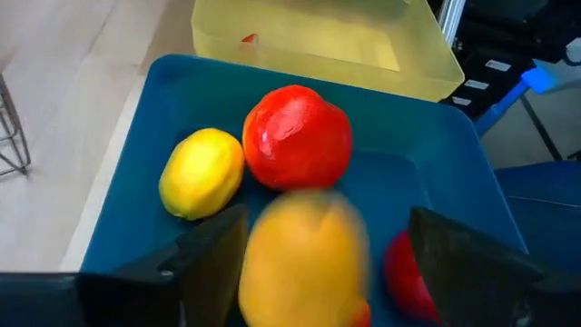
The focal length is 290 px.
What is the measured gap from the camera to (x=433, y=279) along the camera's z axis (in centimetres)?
8.8

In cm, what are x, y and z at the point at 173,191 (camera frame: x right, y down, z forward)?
(-7.3, 1.5, 17.9)

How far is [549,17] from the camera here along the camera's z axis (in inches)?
17.76

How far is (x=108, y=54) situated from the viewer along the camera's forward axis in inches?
10.46

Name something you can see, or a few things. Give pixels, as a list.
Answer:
- blurred orange fruit (304, 259)

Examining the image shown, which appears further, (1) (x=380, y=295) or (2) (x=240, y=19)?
(2) (x=240, y=19)

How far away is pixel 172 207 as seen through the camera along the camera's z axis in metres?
0.182

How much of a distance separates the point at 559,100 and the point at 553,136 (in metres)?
0.450

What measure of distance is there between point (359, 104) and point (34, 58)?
0.896 feet

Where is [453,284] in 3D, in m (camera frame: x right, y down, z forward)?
(0.043, 0.032, 0.079)

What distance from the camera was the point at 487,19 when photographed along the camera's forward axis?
1.504 feet

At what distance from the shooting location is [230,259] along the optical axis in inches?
3.38

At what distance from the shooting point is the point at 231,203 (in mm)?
223

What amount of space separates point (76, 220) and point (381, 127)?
246 mm

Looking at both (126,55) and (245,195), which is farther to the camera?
(126,55)

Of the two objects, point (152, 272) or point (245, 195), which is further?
point (245, 195)

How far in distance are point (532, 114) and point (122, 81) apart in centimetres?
230.0

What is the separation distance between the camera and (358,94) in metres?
0.238
